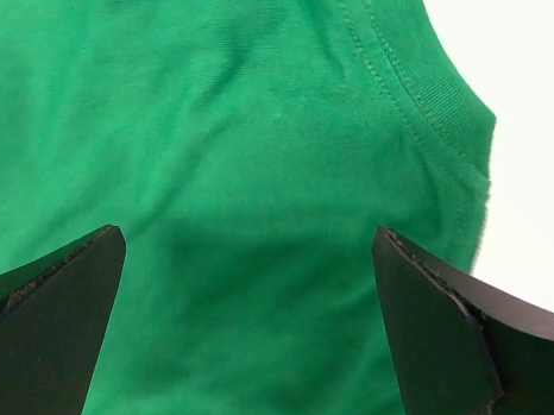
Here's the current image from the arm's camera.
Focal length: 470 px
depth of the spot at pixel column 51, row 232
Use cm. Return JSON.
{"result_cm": 18.7}
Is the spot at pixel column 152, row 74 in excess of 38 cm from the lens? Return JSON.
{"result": false}
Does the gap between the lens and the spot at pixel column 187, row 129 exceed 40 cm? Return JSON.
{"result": false}
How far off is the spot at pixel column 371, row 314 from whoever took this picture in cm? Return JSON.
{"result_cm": 17.7}
